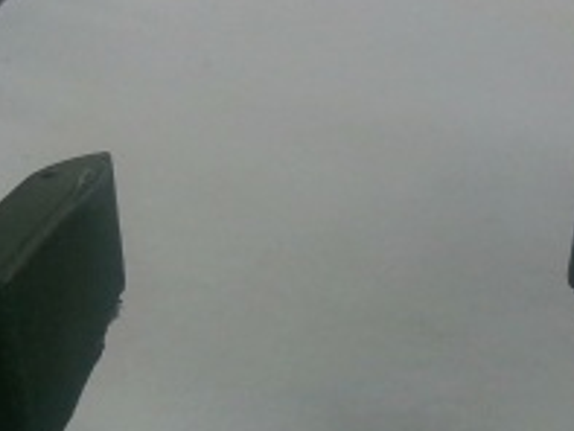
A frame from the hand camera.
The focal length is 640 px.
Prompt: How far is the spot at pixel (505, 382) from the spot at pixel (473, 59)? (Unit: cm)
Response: roughly 11.1 centimetres

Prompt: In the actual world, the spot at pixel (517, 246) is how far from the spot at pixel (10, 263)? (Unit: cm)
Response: roughly 14.1 centimetres

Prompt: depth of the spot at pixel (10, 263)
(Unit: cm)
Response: roughly 7.1 centimetres

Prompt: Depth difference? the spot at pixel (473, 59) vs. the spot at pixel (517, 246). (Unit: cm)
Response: roughly 3.8 centimetres

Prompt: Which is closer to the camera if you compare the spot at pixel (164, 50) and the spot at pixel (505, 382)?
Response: the spot at pixel (505, 382)

